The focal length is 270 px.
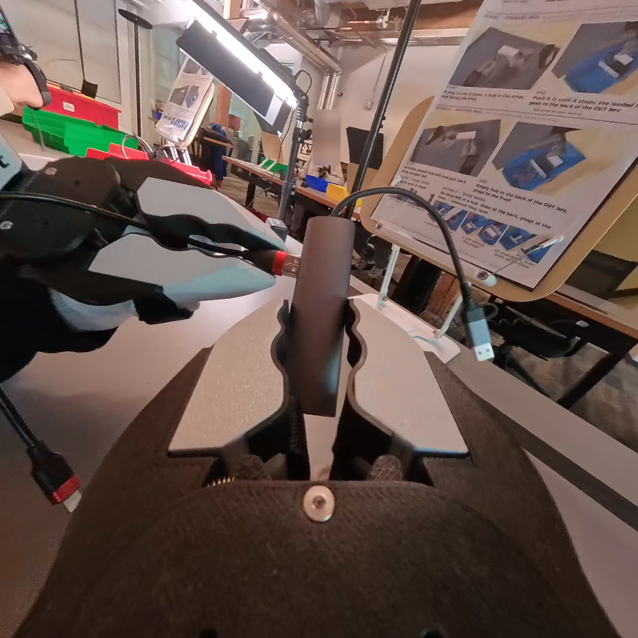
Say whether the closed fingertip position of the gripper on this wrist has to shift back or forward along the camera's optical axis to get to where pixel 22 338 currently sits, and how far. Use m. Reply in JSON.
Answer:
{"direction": "forward", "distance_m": 0.045}

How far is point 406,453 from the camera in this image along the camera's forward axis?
0.207 ft

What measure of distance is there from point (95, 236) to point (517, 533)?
20.0 cm

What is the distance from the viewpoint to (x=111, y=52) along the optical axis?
15.632ft

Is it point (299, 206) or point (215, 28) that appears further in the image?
point (299, 206)

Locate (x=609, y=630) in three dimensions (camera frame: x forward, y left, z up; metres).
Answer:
(0.040, -0.043, -0.046)

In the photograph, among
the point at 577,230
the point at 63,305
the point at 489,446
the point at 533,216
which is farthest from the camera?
the point at 533,216

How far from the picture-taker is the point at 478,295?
11.588 feet

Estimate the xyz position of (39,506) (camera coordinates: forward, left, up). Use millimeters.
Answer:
(164, 171, -115)

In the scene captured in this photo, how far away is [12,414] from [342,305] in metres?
0.23

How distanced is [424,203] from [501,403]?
0.37 m

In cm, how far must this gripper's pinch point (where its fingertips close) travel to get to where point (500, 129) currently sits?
43.2

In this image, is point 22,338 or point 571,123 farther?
point 571,123

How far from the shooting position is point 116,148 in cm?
80.2

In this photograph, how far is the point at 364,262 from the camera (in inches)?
112.84

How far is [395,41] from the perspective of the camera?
417.5 centimetres

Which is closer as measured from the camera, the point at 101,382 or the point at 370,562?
the point at 370,562

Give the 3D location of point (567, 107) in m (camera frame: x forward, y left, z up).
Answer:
(0.334, -0.310, 0.264)

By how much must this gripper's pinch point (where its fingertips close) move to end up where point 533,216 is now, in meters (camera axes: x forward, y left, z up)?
(0.204, -0.280, 0.126)

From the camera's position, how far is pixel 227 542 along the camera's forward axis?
1.76 inches

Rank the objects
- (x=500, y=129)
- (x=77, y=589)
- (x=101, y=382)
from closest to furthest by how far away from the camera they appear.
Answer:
(x=77, y=589), (x=101, y=382), (x=500, y=129)

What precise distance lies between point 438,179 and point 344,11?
17.481ft

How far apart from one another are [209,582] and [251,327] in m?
0.07

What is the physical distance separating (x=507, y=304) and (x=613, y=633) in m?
2.16

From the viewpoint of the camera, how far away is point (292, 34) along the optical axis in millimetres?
4082

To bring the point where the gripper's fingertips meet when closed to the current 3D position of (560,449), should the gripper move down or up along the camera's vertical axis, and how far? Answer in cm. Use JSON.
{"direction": "down", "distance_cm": 18.4}

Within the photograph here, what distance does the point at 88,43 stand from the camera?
454.5 cm
